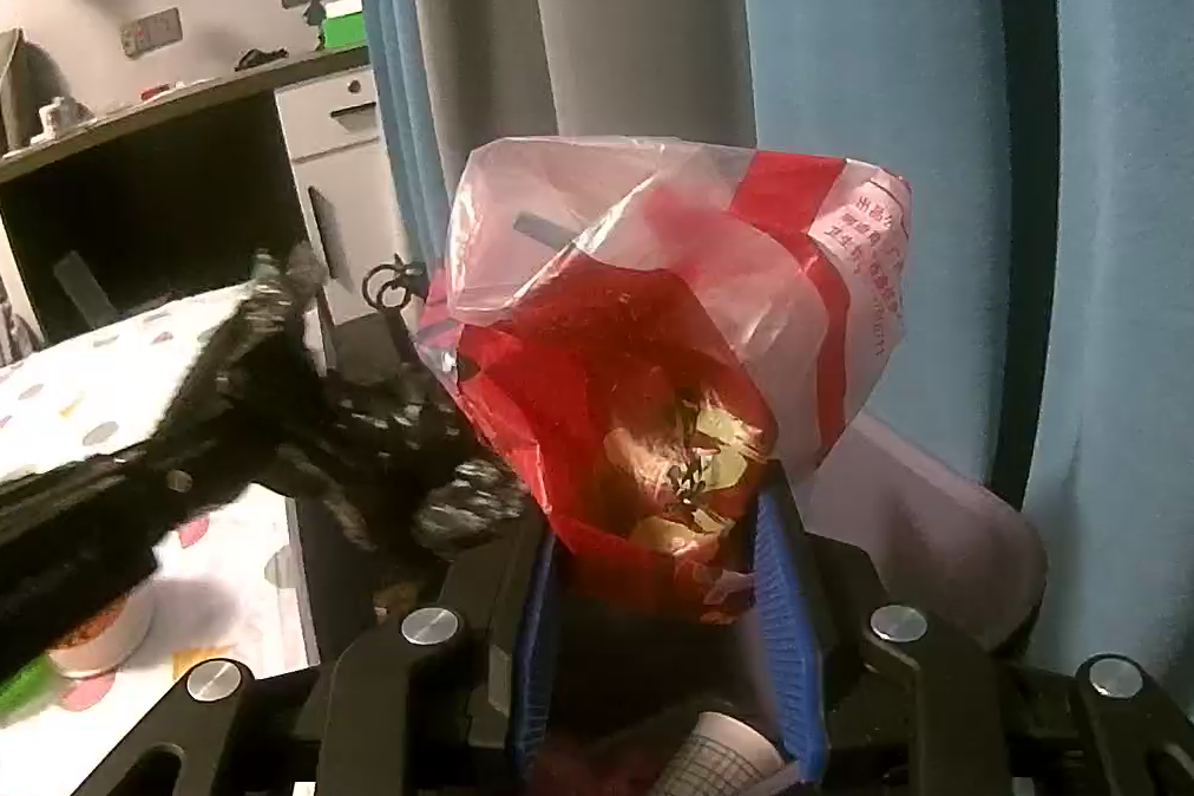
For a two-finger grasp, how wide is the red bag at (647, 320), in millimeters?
74 millimeters
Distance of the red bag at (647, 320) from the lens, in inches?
4.4 inches
